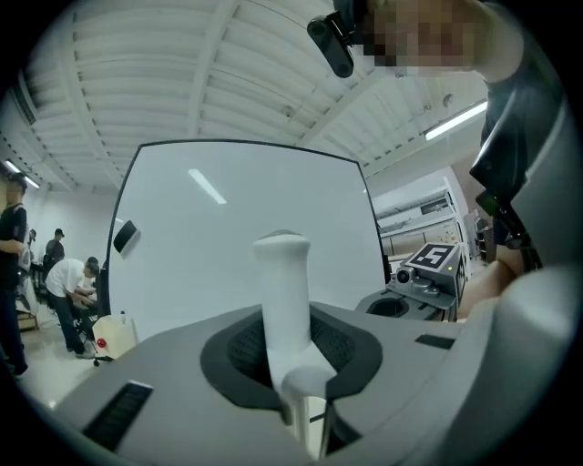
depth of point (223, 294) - 379 mm.
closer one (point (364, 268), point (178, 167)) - Point (178, 167).
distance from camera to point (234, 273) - 407 mm.
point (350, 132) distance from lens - 1743 mm.
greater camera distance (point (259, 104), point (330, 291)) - Point (259, 104).
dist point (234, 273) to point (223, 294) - 74 mm.
